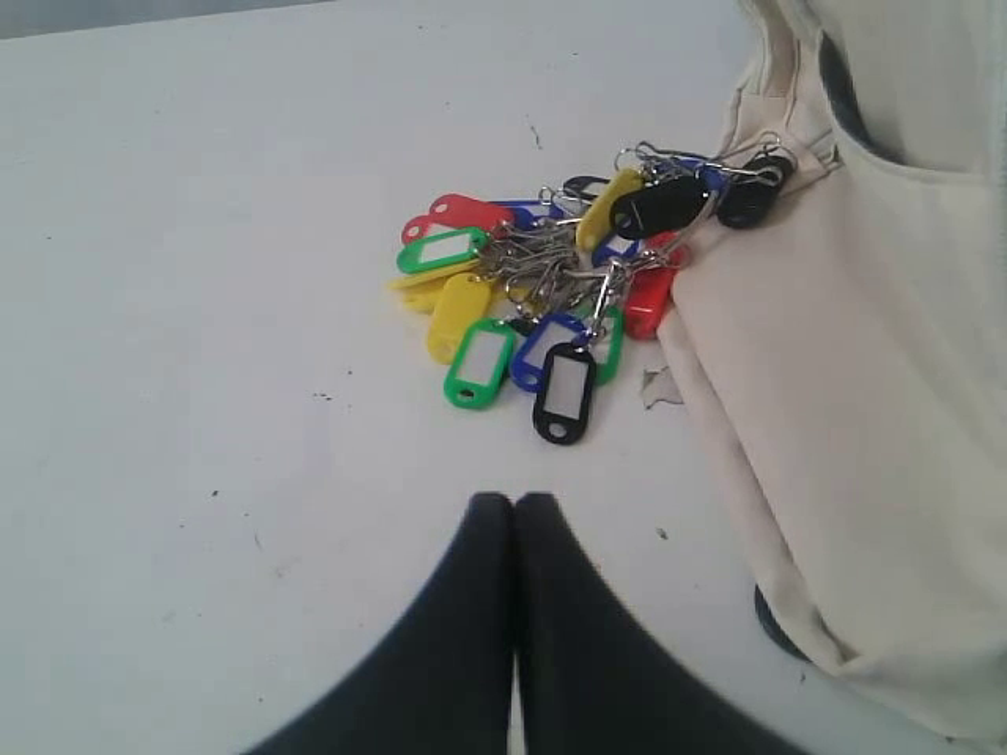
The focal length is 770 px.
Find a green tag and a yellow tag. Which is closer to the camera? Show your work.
Green tag: at (480, 362), depth ≈ 32.1 cm
Yellow tag: at (595, 224), depth ≈ 37.3 cm
Depths: 32.1 < 37.3
Closer to the camera: green tag
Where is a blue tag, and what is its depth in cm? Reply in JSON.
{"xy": [557, 329], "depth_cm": 33.4}
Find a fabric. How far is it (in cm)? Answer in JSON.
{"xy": [834, 338], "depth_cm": 27.9}
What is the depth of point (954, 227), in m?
0.174
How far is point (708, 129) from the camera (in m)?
0.463
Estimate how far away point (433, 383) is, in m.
0.324
